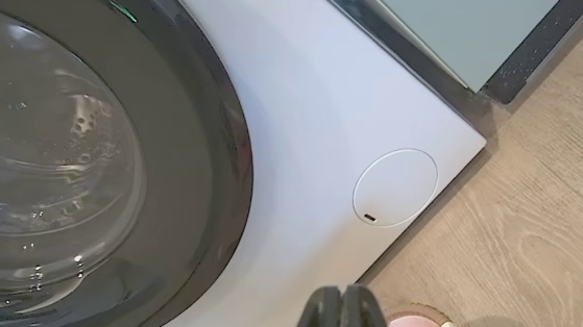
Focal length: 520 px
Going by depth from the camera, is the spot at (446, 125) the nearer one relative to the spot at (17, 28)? nope
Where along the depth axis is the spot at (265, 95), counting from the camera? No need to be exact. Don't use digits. twenty inches
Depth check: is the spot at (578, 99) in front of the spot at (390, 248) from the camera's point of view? yep
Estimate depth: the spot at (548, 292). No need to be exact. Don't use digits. twenty inches
